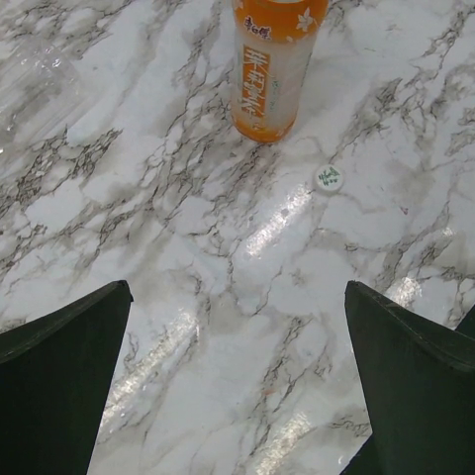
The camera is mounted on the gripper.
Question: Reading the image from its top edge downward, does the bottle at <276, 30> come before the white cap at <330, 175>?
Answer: yes

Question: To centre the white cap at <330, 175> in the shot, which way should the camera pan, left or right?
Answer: right

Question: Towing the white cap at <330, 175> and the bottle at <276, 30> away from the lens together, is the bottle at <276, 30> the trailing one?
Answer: yes

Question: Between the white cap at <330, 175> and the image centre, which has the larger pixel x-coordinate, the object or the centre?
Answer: the object

